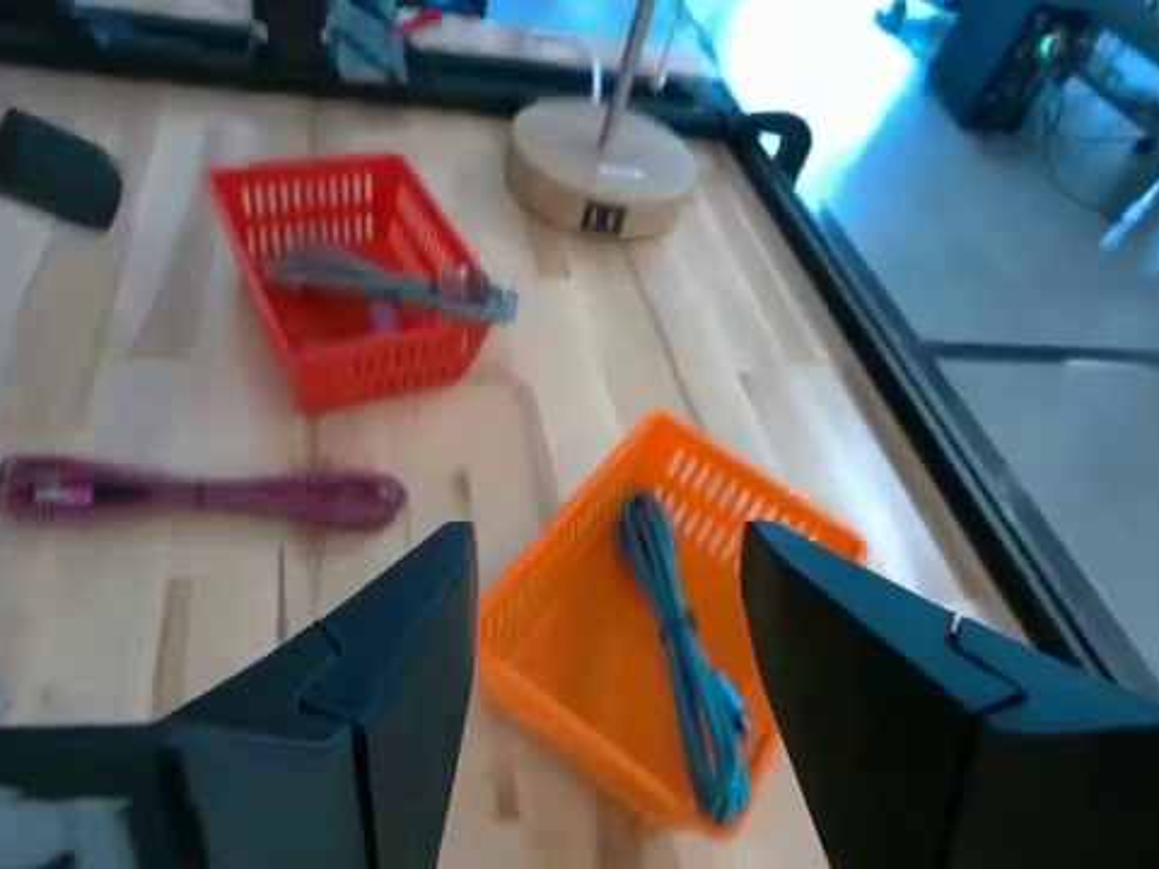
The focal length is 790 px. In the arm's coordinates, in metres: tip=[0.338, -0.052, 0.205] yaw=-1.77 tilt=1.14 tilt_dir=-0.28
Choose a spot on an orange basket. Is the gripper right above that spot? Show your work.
Orange basket: pixel (571, 652)
Going straight down, the gripper lands: below the image
Gap right in the image ≈ 0.033 m
Gap up in the image ≈ 0.104 m
Image right, in the arm's axes = (cos(yaw), sin(yaw)) = (cos(-1.77), sin(-1.77)) = (-0.198, -0.980)
Image up, in the arm's axes = (-sin(yaw), cos(yaw)) = (0.980, -0.198)
Move = gap right × image right + gap up × image up = 0.033 × (-0.198, -0.980) + 0.104 × (0.980, -0.198) = (0.095, -0.053) m
New position = tip + move = (0.338, -0.052) + (0.095, -0.053) = (0.433, -0.105) m
Distance to move = √(0.095² + (-0.053)²) = 0.109 m
Lined up (within 0.02 m)? 0.109 ≥ 0.02, so no
